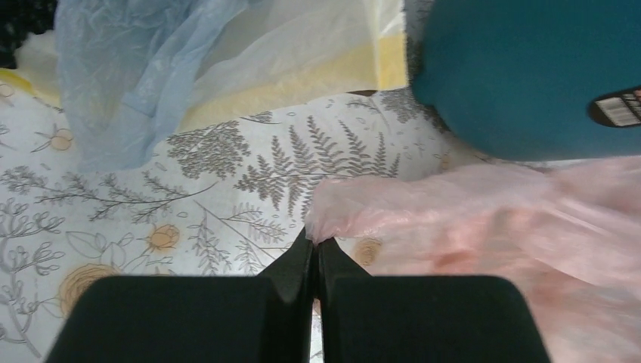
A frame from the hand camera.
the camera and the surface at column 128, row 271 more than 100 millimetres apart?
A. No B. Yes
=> B
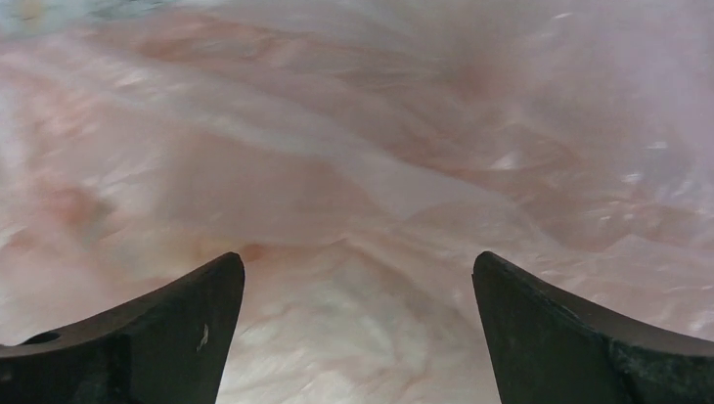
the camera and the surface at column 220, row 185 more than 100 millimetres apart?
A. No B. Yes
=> B
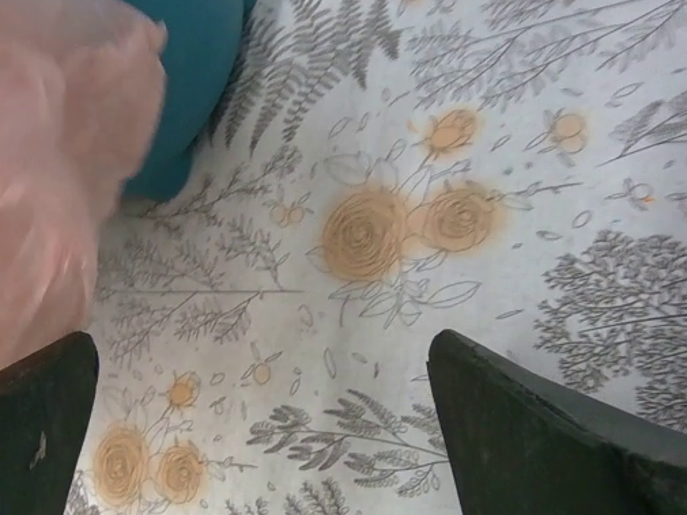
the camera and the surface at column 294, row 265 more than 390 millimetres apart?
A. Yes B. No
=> B
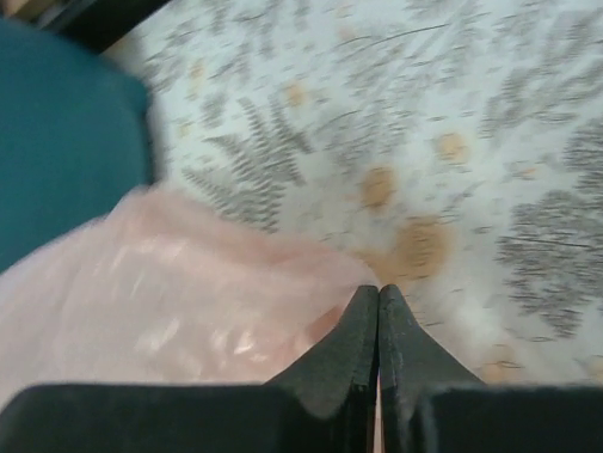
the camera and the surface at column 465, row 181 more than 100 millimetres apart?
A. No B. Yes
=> B
